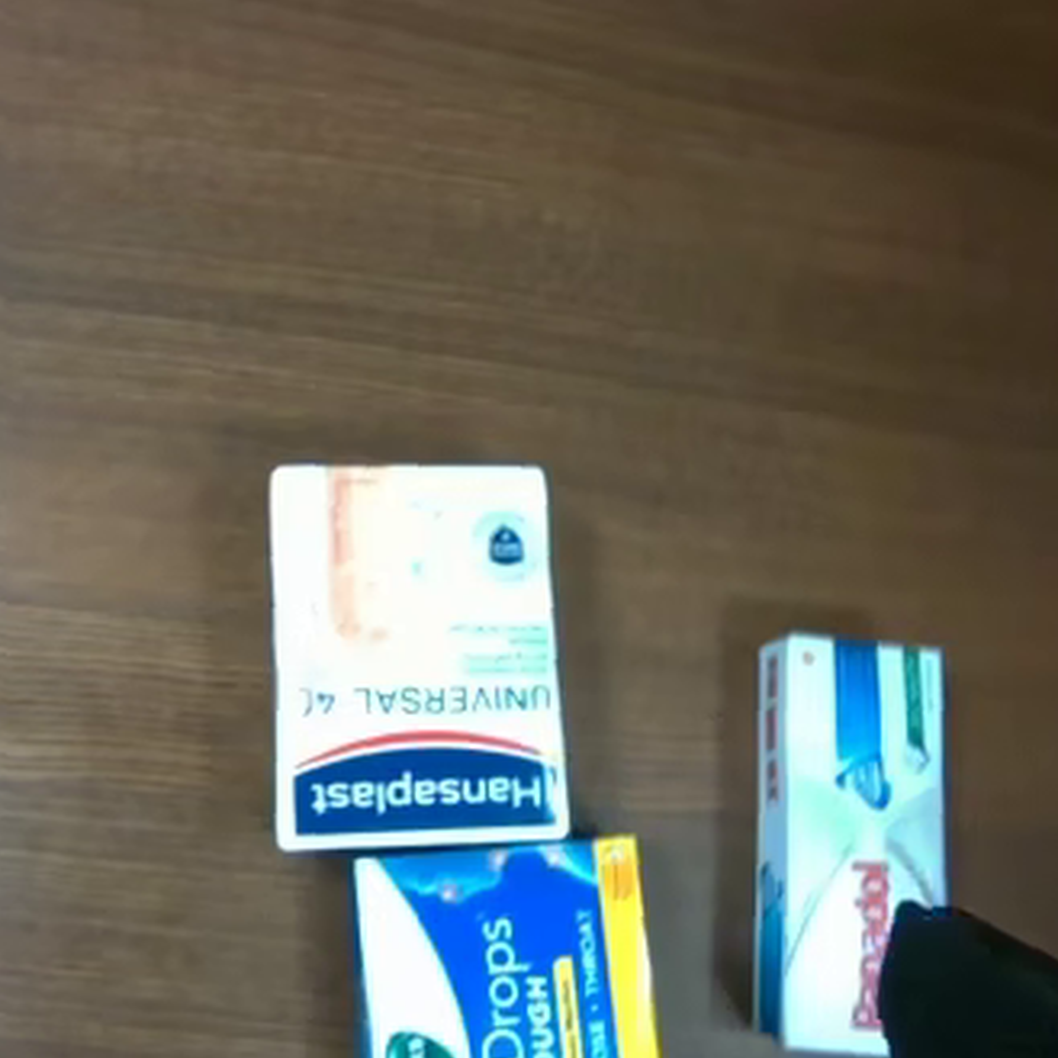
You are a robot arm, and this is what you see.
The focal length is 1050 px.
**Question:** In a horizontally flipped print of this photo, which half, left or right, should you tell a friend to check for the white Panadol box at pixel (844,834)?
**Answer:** left

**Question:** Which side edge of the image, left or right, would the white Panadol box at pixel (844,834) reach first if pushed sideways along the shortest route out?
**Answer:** right

